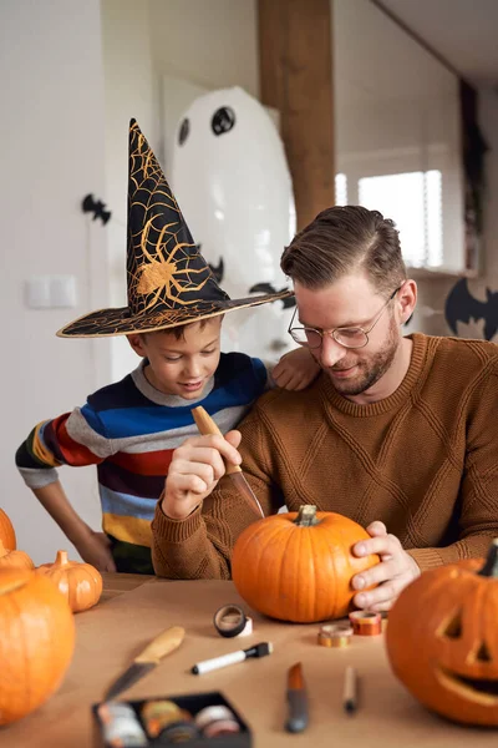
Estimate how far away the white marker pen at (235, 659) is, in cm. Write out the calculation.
Opposite edges: (190, 672), (272, 646)
Physical size across the view ≈ 9.1 cm
Size in the image = √((272 − 190)² + (672 − 646)²) = 86 px
Focal length ≈ 880 px
Depth = focal length × physical size / size in the image = 880 × 9.1 / 86 = 93.1 cm
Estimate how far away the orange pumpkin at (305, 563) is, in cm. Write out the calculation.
Opposite edges: (230, 562), (379, 562)
Physical size across the view ≈ 18.7 cm
Size in the image = 379 − 230 = 149 px
Depth = focal length × physical size / size in the image = 880 × 18.7 / 149 = 110.4 cm
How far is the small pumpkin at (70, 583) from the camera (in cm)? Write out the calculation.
Opposite edges: (57, 552), (97, 603)
Physical size across the view ≈ 8.8 cm
Size in the image = √((97 − 57)² + (603 − 552)²) = 65 px
Depth = focal length × physical size / size in the image = 880 × 8.8 / 65 = 119.1 cm
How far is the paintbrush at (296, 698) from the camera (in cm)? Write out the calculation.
Opposite edges: (297, 663), (296, 733)
Physical size across the view ≈ 6.2 cm
Size in the image = √((297 − 296)² + (733 − 663)²) = 70 px
Depth = focal length × physical size / size in the image = 880 × 6.2 / 70 = 77.9 cm
